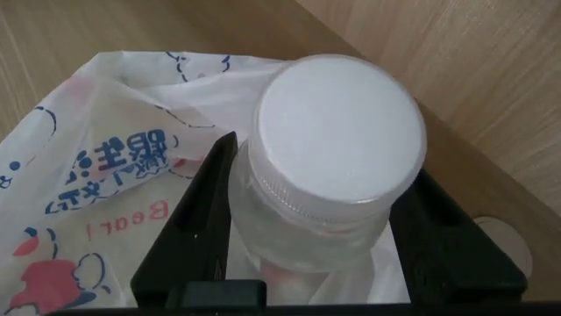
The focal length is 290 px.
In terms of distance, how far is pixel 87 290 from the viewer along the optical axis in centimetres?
21.5

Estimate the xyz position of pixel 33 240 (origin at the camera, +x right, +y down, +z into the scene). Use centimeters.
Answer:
(-18.6, 6.4, 21.5)

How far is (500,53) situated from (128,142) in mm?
300

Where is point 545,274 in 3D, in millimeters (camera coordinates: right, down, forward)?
(226, 100, 239)

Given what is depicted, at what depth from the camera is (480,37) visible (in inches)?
8.66

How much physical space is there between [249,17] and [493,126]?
0.989ft

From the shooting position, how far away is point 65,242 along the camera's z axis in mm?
226

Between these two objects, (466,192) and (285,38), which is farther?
(285,38)

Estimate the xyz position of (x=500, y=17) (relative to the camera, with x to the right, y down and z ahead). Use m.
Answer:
(0.160, -0.100, 0.204)

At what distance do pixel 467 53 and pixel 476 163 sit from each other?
11.1 cm

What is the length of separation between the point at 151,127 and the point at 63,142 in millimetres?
60

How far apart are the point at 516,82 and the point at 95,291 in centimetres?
36.0

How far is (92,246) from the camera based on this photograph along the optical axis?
230 millimetres

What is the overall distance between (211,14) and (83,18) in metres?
0.155

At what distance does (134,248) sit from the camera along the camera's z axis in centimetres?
23.1

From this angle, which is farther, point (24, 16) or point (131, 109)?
point (24, 16)

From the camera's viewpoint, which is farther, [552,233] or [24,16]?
[24,16]

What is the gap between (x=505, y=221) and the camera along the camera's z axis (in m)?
0.260

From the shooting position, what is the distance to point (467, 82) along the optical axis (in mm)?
248

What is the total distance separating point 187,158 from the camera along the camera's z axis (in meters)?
0.253

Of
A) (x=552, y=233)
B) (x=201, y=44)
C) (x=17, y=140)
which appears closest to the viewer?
(x=17, y=140)

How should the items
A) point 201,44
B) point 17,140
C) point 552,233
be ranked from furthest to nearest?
point 201,44 > point 552,233 > point 17,140

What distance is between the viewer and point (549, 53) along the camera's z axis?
19.3 centimetres
